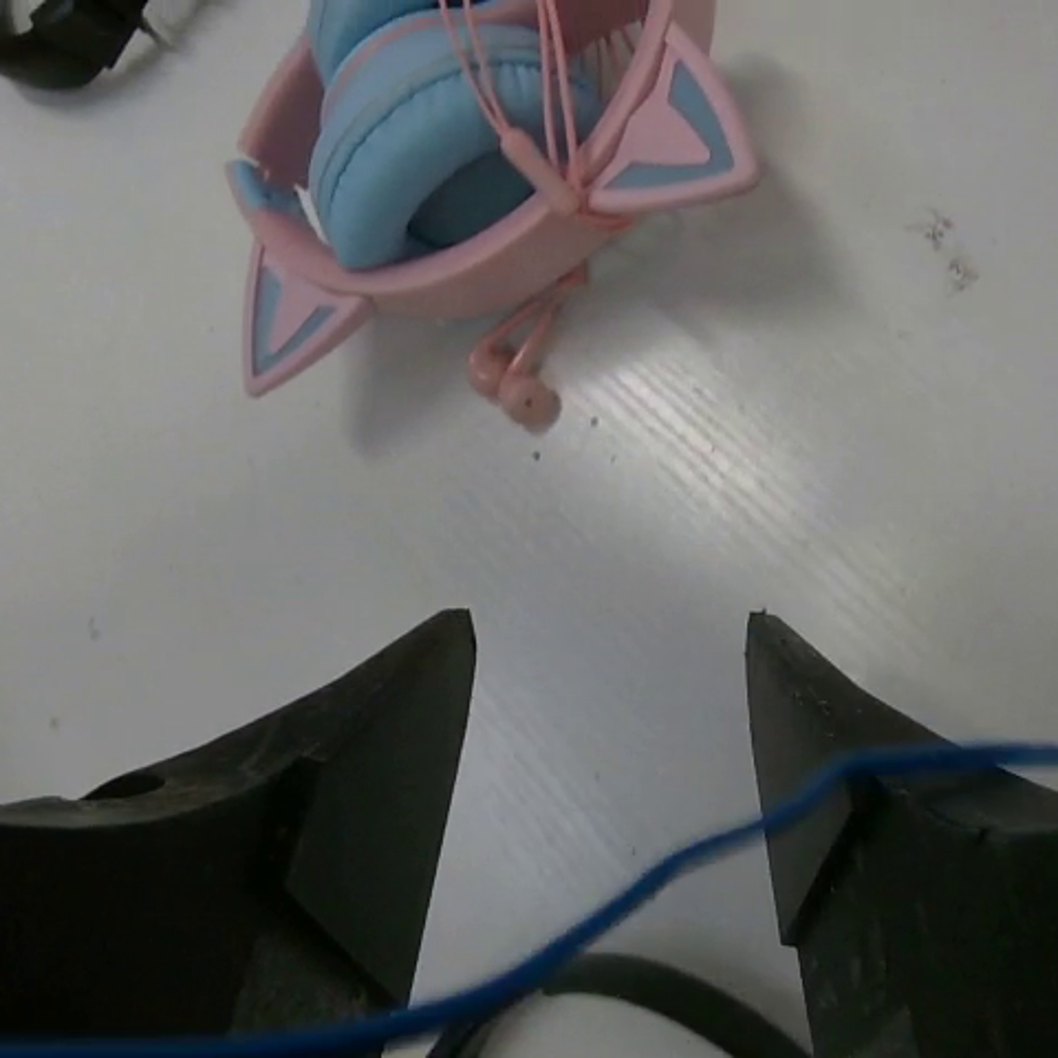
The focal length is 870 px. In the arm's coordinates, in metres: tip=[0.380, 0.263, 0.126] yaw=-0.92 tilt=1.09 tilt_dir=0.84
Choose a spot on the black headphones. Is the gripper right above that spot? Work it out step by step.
Black headphones: at (78, 38)
Where the gripper would land: (745, 656)
Offset right in the picture ≈ -0.264 m
Offset up in the picture ≈ 0.248 m
Picture right, in the arm's axes = (cos(yaw), sin(yaw)) = (cos(-0.92), sin(-0.92)) = (0.606, -0.796)
Picture up, in the arm's axes = (-sin(yaw), cos(yaw)) = (0.796, 0.606)
Move = offset right × picture right + offset up × picture up = -0.264 × (0.606, -0.796) + 0.248 × (0.796, 0.606) = (0.037, 0.360) m
New position = tip + move = (0.380, 0.263) + (0.037, 0.360) = (0.417, 0.623) m
Distance to move = √(0.037² + 0.360²) = 0.362 m
Lined up (within 0.02 m)? 0.362 ≥ 0.02, so no
